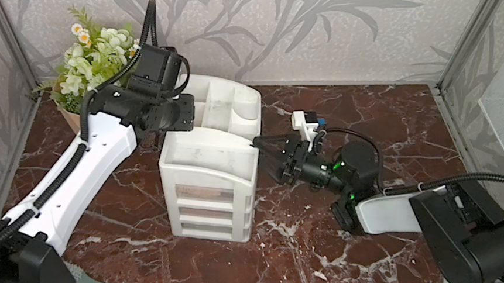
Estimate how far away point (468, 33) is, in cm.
111.5
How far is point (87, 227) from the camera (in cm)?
95.5
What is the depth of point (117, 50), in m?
0.843
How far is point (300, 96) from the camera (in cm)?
121.5
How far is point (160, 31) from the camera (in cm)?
113.7
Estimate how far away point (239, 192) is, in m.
0.775
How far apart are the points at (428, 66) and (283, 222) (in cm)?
64.4
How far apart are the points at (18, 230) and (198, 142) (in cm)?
41.4
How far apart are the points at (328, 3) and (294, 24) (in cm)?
10.1
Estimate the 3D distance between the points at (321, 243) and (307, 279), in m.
0.086
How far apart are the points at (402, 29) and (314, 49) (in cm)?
23.2
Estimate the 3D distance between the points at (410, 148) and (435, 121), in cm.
13.1
